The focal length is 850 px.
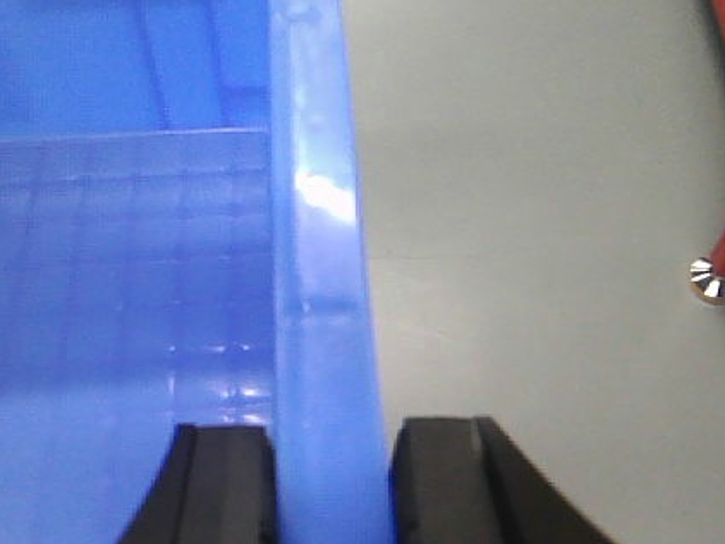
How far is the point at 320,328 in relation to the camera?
0.341ft

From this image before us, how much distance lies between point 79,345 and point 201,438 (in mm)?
215

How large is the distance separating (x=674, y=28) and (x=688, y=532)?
948mm

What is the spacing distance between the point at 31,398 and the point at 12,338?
0.080 feet

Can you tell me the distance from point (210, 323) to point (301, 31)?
7.34 inches

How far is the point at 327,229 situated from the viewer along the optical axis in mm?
111

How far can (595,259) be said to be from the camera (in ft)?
4.577

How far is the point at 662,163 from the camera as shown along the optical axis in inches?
59.02

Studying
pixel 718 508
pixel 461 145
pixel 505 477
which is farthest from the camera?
pixel 461 145

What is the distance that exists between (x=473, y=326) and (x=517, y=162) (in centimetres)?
32.6

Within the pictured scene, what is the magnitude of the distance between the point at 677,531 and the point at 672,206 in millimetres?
534

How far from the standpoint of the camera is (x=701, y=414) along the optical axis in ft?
4.168

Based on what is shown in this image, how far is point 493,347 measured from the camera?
1325mm

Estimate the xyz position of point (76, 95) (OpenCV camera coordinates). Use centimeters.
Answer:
(-10.2, -6.3, 30.0)

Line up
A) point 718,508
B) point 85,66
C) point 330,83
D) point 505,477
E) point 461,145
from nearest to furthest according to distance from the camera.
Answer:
point 505,477 → point 330,83 → point 85,66 → point 718,508 → point 461,145

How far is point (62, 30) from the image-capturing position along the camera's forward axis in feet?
0.936

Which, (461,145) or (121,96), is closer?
(121,96)

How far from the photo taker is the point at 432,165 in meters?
1.502

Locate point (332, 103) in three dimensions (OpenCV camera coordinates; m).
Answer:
(-0.005, -0.025, 0.126)

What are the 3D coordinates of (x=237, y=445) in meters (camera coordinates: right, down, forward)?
(-0.014, 0.019, 0.095)

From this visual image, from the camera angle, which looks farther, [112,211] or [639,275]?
[639,275]

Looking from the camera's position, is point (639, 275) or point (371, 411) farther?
point (639, 275)

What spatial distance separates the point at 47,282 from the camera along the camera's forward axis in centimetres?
30.6
